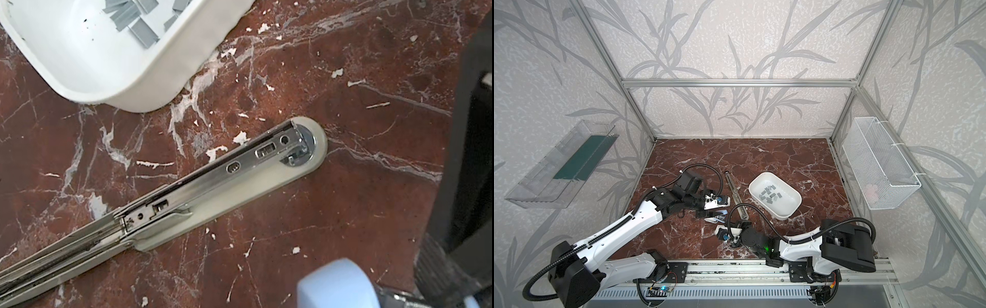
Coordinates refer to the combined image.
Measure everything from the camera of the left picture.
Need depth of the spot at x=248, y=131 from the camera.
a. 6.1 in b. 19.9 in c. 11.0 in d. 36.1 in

c.

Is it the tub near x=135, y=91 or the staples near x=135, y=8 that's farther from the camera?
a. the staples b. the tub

a.

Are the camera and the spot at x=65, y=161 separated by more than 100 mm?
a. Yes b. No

a.

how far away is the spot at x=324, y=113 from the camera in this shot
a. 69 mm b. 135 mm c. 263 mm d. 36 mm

c.

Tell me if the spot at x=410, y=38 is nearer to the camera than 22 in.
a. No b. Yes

b.

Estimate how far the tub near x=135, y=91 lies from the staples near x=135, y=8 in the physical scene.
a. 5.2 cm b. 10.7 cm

b.

